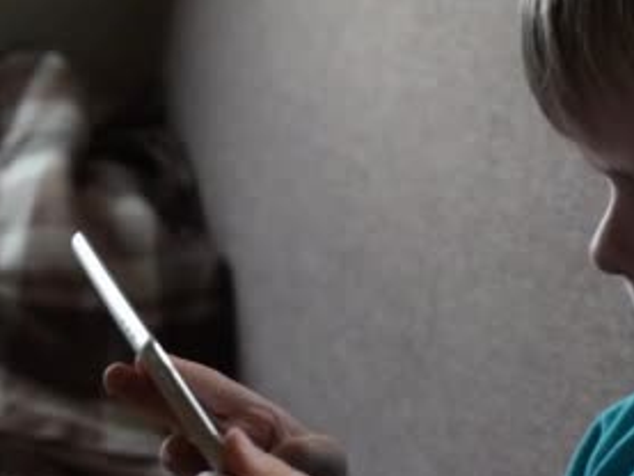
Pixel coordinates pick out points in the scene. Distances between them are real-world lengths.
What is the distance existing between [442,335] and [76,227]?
0.74 metres

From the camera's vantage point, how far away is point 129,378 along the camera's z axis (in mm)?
768

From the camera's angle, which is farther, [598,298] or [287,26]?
[287,26]

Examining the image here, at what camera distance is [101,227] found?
1.87m

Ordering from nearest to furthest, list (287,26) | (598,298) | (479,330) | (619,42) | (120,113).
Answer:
(619,42) < (598,298) < (479,330) < (287,26) < (120,113)

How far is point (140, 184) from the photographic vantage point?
2.00m

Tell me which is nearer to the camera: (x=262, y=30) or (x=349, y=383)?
(x=349, y=383)

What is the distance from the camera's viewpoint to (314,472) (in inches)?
31.5

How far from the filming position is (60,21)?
236 cm

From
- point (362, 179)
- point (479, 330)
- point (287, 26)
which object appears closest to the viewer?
point (479, 330)

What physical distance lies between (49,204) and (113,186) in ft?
0.48

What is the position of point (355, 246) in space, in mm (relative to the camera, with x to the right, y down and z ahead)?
(33, 7, 1374)

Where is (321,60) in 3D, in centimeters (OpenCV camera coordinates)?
(0, -16, 150)

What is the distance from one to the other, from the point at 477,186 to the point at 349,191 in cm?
28

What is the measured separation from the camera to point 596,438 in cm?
79

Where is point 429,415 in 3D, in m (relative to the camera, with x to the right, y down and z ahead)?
(0.09, 0.13, 1.22)

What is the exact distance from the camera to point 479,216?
1.12m

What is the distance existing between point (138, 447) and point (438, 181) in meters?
0.61

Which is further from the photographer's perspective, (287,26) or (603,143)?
(287,26)

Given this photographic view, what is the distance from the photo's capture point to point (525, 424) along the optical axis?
105 cm

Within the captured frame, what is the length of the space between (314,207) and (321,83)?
0.37ft

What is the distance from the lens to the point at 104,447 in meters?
1.67

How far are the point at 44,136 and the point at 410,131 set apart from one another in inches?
32.9
